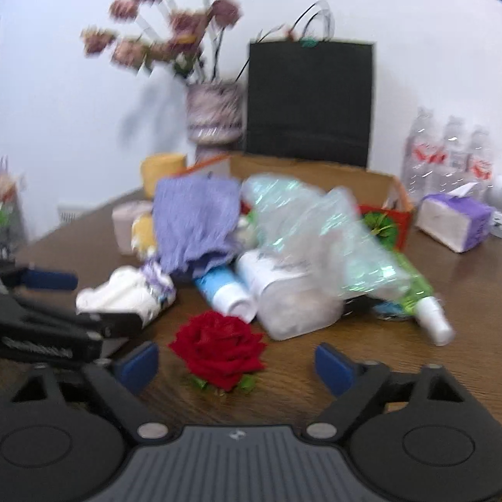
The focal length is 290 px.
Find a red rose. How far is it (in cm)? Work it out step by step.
Location: (217, 347)
Edge pixels: (185, 324), (252, 371)
Size in the image = sqrt((252 - 185)**2 + (371 - 324)**2) = 82 px
True size ~ 4.9 cm
Depth = focal length * true size / size in the image = 290 * 4.9 / 82 = 17.3 cm
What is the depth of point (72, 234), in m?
0.40
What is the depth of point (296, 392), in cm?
16.9
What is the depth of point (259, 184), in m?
0.19
